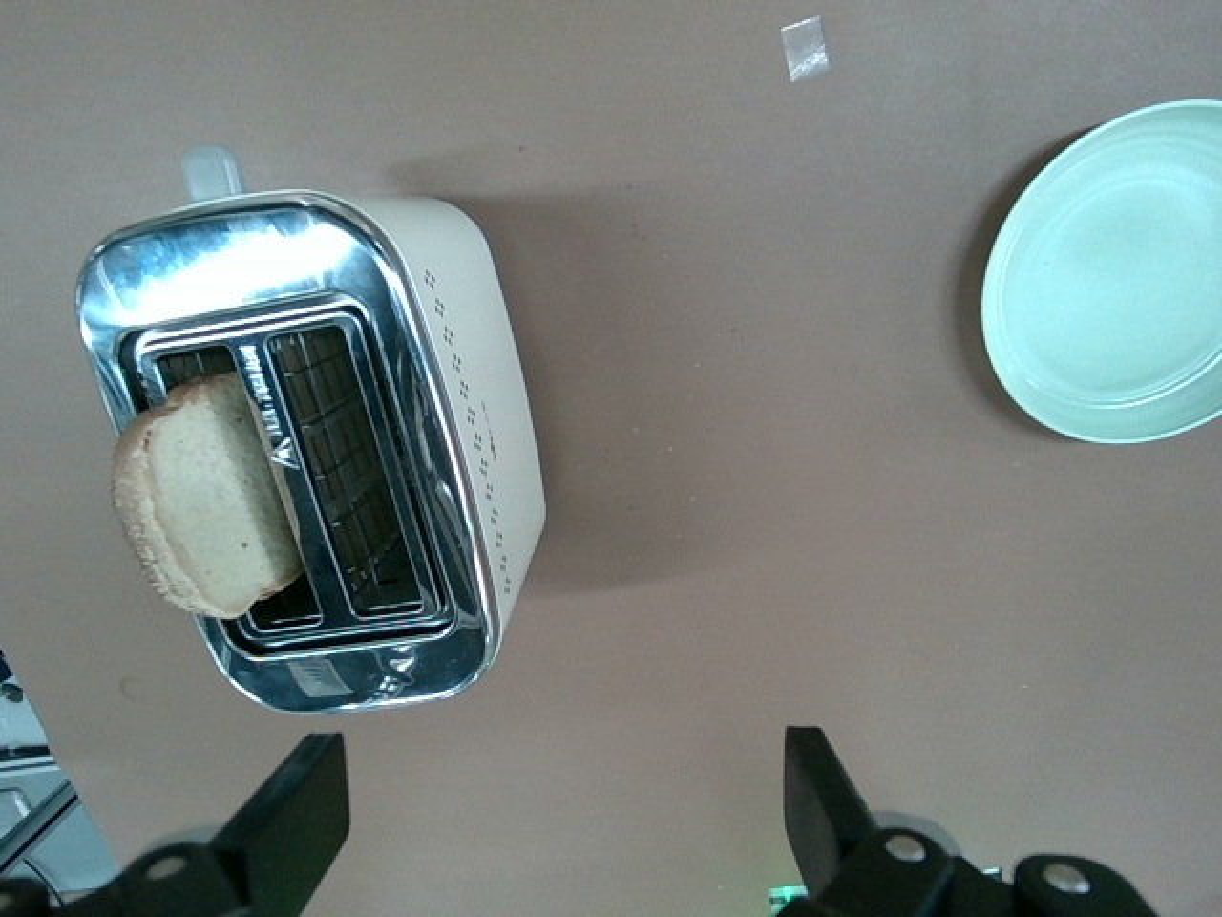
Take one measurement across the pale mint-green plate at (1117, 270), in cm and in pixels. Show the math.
True size ~ 19.1 cm
Edges: (1101, 127), (1101, 442)
Apparent size = 442 - 127 = 315 px
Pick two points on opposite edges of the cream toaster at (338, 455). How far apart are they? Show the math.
True size ~ 24.4 cm
Edges: (253, 192), (417, 699)
Apparent size = sqrt((417 - 253)**2 + (699 - 192)**2) = 533 px
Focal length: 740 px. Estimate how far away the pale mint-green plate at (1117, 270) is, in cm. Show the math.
Depth = focal length * true size / apparent size = 740 * 19.1 / 315 = 44.9 cm
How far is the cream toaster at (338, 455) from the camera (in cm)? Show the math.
Depth = focal length * true size / apparent size = 740 * 24.4 / 533 = 33.9 cm
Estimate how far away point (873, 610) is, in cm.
54.9
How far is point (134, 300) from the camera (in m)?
0.31
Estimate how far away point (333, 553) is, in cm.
34.8
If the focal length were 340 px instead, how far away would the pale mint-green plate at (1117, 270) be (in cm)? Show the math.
Depth = focal length * true size / apparent size = 340 * 19.1 / 315 = 20.6 cm
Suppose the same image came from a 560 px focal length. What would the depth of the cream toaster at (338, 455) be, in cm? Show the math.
Depth = focal length * true size / apparent size = 560 * 24.4 / 533 = 25.6 cm
